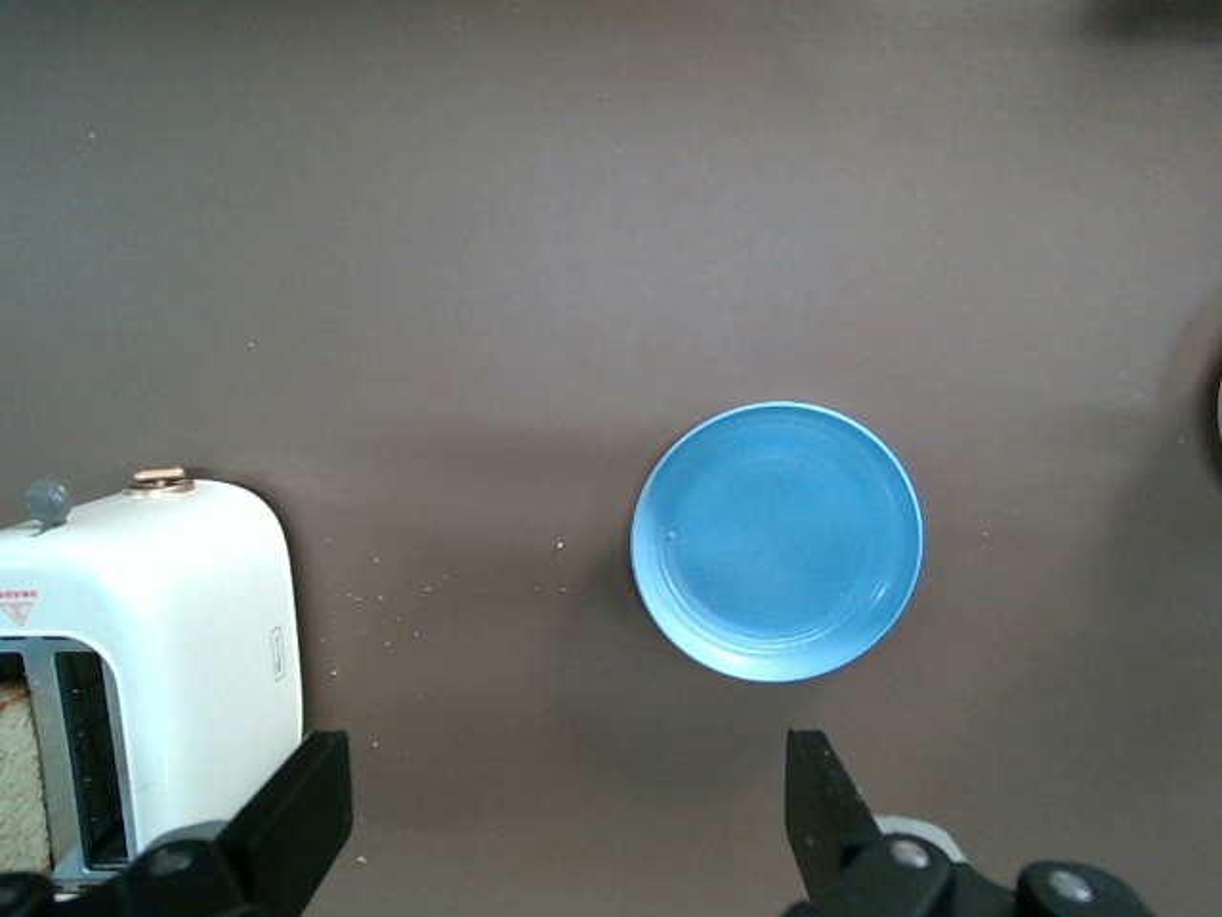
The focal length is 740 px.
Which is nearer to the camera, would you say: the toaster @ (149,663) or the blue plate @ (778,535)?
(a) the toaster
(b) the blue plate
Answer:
(a)
